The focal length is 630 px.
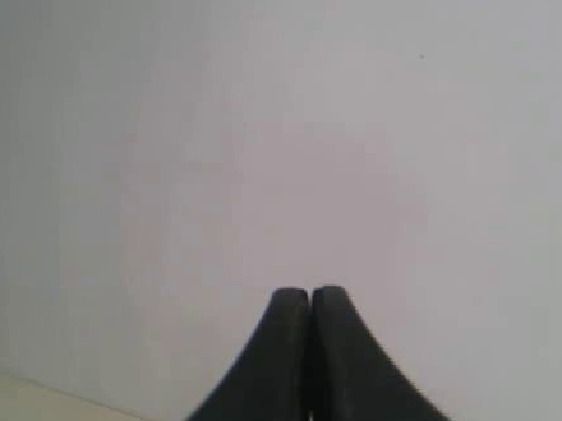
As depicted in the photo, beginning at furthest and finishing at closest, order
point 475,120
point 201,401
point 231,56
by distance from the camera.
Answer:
point 201,401 → point 231,56 → point 475,120

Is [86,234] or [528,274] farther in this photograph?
[86,234]

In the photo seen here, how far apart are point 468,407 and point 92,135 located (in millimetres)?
583

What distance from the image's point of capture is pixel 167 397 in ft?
2.963

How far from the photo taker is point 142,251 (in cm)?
86.7

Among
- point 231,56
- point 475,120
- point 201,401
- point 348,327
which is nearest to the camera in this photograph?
point 348,327

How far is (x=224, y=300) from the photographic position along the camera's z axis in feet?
2.743

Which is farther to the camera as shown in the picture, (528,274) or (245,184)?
(245,184)

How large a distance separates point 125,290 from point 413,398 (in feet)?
2.782

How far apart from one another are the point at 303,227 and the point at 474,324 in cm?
22.5

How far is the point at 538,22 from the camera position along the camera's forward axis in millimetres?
621

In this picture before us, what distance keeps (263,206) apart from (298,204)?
46 mm

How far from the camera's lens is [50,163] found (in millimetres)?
892

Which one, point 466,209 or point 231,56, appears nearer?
point 466,209

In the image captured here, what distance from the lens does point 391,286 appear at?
74.5 cm

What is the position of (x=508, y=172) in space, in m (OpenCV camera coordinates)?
(0.243, -0.040, 0.666)

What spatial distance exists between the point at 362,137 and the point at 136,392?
0.495 metres

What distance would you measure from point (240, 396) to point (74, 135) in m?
0.840

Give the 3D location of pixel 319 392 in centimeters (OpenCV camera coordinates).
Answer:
(0.6, 2.8, 10.1)

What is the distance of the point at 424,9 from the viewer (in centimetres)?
65.9

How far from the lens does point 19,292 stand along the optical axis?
37.95 inches

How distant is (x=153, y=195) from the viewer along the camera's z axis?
2.759 feet

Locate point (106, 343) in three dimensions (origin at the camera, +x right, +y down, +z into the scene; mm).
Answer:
(-246, 187, 924)
